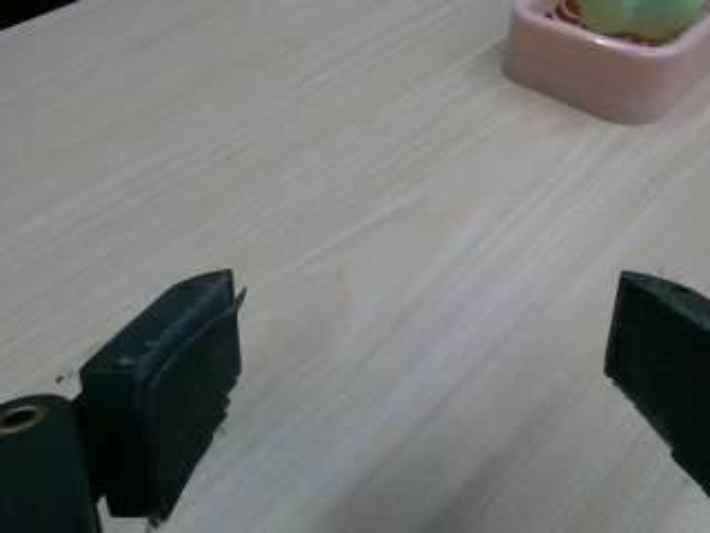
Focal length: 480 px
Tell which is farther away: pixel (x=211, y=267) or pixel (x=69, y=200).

Pixel (x=69, y=200).

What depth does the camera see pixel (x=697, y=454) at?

About 0.074m.

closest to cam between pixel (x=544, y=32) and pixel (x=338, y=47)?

Pixel (x=544, y=32).

